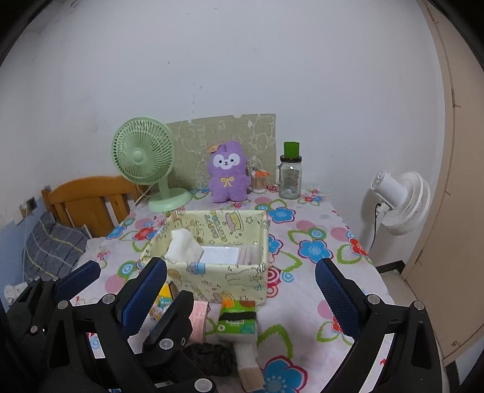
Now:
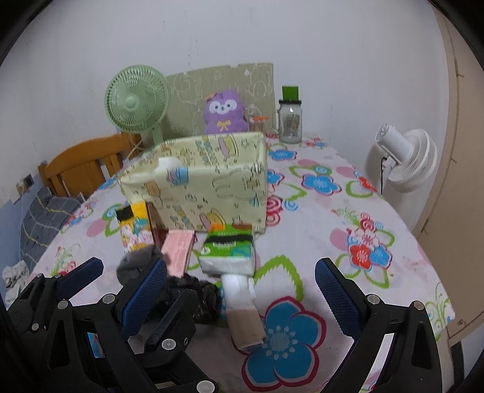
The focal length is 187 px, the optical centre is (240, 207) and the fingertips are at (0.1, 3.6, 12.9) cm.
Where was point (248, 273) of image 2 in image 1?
[253, 341]
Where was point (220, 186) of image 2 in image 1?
[232, 278]
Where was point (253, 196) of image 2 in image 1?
[257, 285]
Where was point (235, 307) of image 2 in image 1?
[244, 366]
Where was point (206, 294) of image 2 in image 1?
[223, 358]
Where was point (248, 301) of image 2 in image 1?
[253, 361]
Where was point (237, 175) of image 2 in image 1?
[246, 273]
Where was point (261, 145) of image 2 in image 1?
[264, 228]
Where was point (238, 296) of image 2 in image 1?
[246, 358]
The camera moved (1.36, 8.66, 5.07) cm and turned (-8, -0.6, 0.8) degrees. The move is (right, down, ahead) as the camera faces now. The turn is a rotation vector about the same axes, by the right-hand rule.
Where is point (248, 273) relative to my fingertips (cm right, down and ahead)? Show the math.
In image 1: (253, 341)
Lens distortion: too large to triangulate
Depth ≈ 16.9 cm
Right of the camera ≈ 0.8 cm
Down from the camera ≈ 6.3 cm
Offset = (right, down, depth) − fingertips = (0.8, 6.3, 16.9) − (0.1, 3.6, 12.9) = (0.7, 2.7, 4.0) cm
If I closed now, would that point be between the fingertips? no
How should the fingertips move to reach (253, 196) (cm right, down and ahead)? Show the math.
In image 1: (257, 285)
Lens distortion: too large to triangulate
Depth ≈ 21.0 cm
Right of the camera = (x − centre x) × depth / focal length = (253 − 240) × 21.0 / 187 = 1.5 cm
Down from the camera = (y − centre y) × depth / focal length = (196 − 207) × 21.0 / 187 = -1.2 cm
Offset = (right, down, depth) − fingertips = (1.5, -1.2, 21.0) − (0.1, 3.6, 12.9) = (1.4, -4.8, 8.1) cm
If I closed now, would that point be between the fingertips? no
